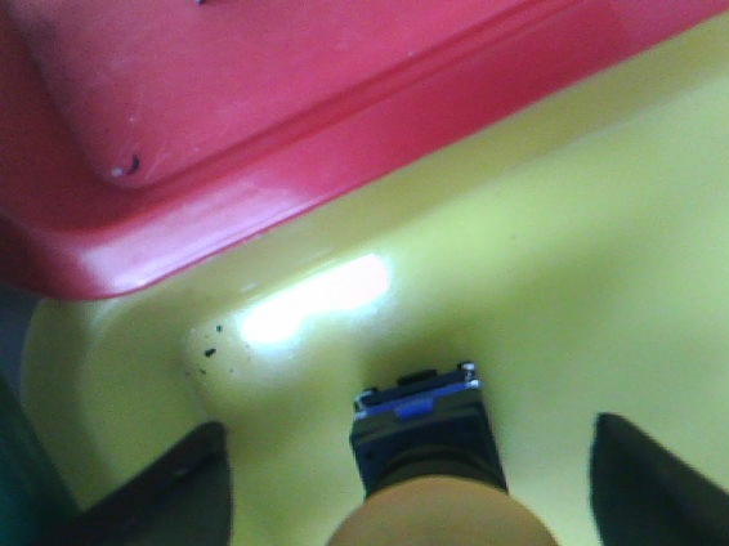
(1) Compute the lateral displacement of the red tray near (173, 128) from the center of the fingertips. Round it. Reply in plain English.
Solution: I need to move sideways to line up with the red tray near (173, 128), and the move is 6 cm left.
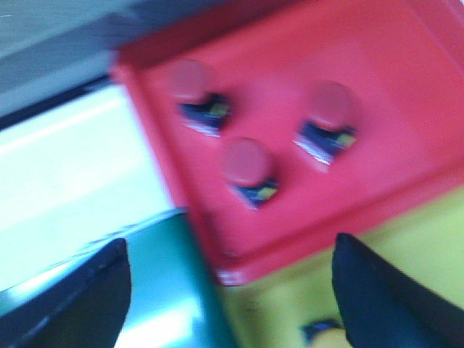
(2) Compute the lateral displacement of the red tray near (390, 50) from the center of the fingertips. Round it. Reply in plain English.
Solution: I need to move sideways to line up with the red tray near (390, 50), and the move is 16 cm right.
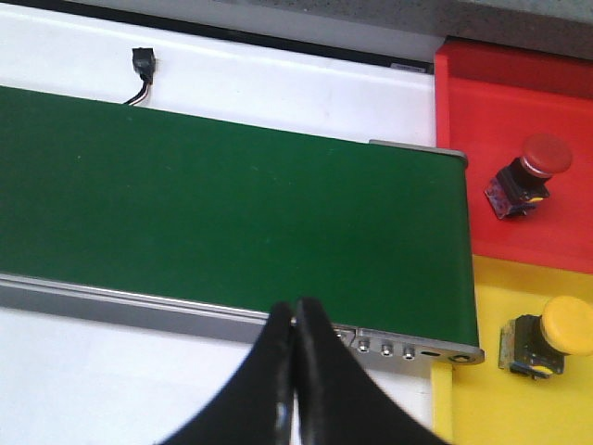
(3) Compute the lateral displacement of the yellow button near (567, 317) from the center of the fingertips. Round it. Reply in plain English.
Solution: I need to move sideways to line up with the yellow button near (567, 317), and the move is 17 cm right.
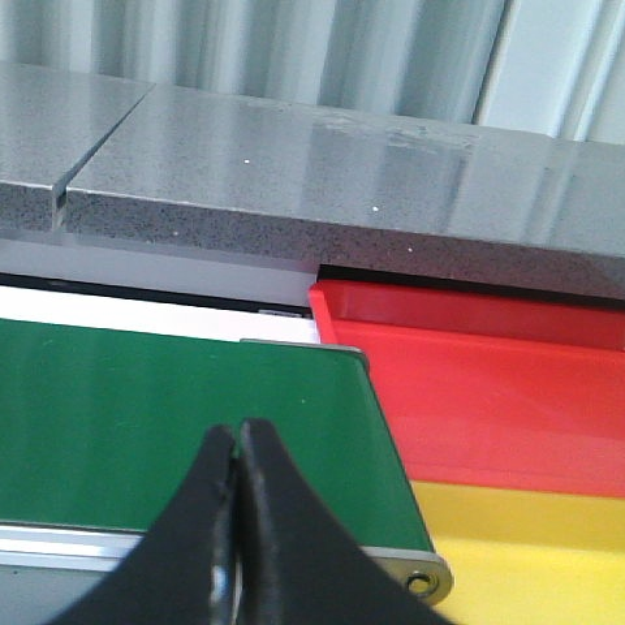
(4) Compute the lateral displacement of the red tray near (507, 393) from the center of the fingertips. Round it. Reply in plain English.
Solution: I need to move sideways to line up with the red tray near (507, 393), and the move is 20 cm right.
